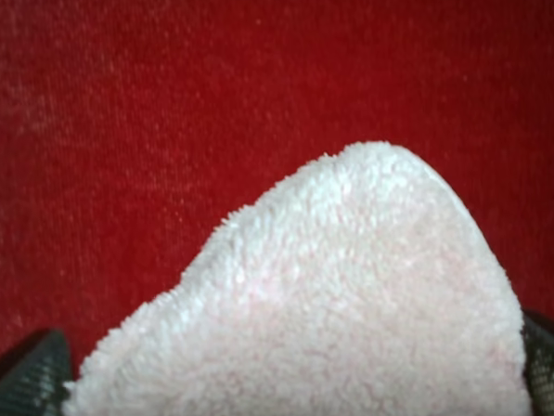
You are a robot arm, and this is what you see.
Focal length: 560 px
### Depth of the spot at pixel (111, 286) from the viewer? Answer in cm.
About 13.6 cm.

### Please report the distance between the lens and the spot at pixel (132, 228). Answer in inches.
5.3 in from the camera.

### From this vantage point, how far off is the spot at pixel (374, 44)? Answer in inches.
About 5.9 in from the camera.

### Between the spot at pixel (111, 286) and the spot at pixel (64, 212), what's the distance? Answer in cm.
About 2.1 cm apart.

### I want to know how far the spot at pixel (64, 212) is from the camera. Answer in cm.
Roughly 13.1 cm from the viewpoint.

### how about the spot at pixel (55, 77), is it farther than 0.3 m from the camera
no

